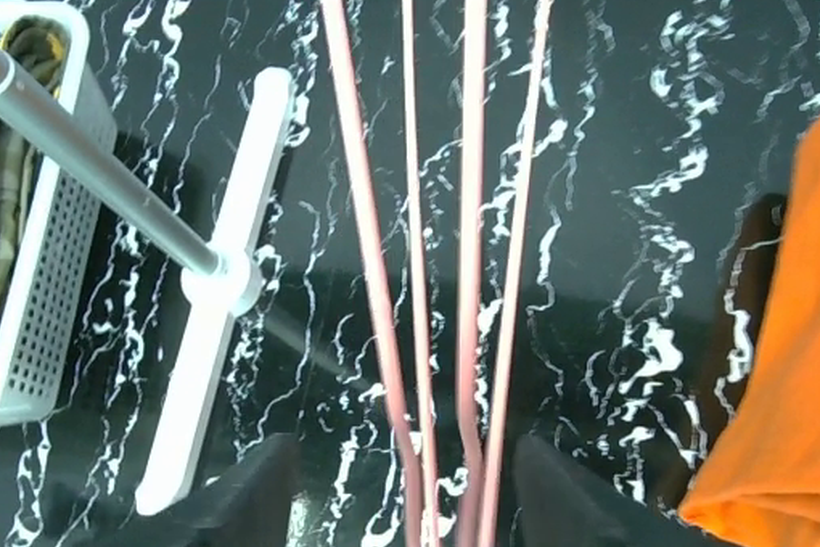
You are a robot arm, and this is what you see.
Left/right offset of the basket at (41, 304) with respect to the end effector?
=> 27.3 centimetres left to line up with the basket at (41, 304).
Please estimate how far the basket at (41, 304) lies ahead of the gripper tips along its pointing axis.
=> The basket at (41, 304) is 25.4 centimetres ahead.
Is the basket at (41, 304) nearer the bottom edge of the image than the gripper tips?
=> No.
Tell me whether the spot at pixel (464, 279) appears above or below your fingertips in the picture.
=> In the picture, the spot at pixel (464, 279) is above the fingertips.
